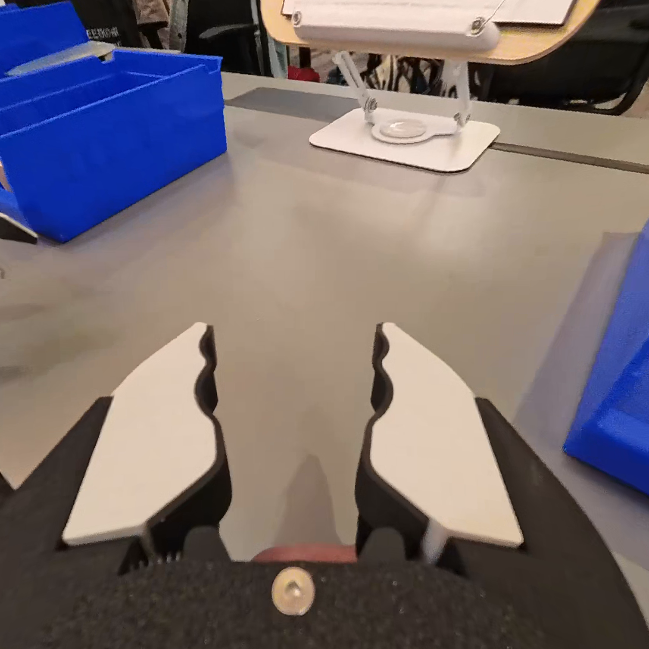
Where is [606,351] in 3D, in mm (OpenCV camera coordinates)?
(159, 17, 212)

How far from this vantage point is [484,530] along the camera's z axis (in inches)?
2.39

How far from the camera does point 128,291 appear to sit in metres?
0.30

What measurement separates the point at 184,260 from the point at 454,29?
31.2 centimetres

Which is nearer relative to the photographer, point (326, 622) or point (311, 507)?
point (326, 622)

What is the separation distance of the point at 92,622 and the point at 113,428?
41 millimetres

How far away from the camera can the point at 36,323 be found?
268 mm

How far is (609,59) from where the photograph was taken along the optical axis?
127.0 centimetres

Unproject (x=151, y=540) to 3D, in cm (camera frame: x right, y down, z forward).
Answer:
(-3.1, 3.8, 5.6)

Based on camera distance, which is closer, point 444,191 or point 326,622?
point 326,622

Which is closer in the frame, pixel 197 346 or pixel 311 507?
pixel 197 346

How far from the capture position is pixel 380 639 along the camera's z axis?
0.139 ft

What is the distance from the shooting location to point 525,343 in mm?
253

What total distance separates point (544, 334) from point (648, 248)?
77mm

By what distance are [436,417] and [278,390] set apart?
15.3 cm

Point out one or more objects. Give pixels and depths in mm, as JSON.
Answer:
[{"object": "bench", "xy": [332, 250], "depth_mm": 334}, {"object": "blue bin", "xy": [72, 147], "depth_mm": 322}]

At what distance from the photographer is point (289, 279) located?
305 mm

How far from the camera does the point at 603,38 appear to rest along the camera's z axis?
123.8 cm
